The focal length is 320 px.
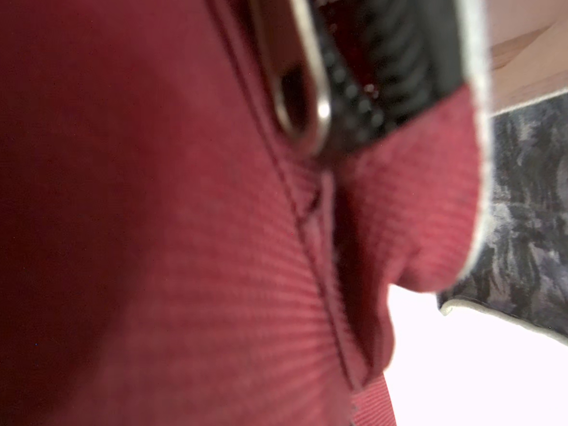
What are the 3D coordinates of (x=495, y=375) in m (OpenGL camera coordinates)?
(0.169, -0.121, -0.258)

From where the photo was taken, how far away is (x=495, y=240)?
0.196 meters

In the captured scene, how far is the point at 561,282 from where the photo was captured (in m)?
0.170

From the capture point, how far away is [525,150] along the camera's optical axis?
0.164m

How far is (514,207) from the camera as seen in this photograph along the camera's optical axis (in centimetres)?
17.9

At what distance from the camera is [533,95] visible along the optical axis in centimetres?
13.0

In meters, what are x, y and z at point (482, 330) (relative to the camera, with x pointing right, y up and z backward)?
(0.150, -0.084, -0.246)

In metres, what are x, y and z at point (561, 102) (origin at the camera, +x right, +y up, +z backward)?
(0.120, 0.044, -0.142)

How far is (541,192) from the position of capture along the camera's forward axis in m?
0.163

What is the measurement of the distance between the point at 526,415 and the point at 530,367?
0.045 metres

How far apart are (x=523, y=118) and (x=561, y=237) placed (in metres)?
0.057

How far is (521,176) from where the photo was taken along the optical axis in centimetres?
17.1

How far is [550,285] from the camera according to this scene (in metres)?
0.176

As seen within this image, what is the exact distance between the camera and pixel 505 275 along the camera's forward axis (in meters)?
0.196
